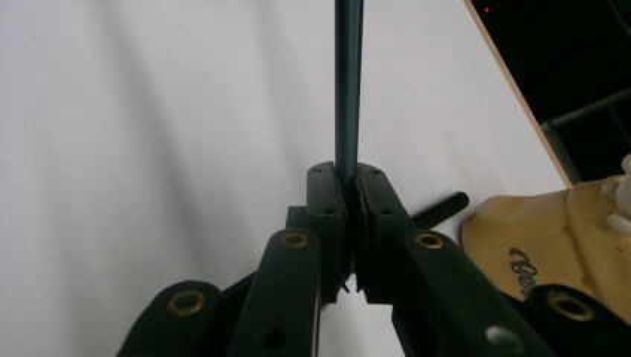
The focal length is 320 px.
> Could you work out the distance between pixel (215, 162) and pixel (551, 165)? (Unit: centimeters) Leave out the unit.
35.6
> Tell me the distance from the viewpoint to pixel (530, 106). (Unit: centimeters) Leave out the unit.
147.6
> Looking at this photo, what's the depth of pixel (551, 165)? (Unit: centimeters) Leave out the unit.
33.8
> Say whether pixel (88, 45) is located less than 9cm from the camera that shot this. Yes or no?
No.
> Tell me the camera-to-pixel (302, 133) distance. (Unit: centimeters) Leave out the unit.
16.4
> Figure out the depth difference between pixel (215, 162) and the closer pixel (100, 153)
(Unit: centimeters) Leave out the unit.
2.2
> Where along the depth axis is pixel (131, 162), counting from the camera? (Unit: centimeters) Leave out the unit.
11.4
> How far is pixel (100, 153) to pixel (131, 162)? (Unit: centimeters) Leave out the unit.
1.0
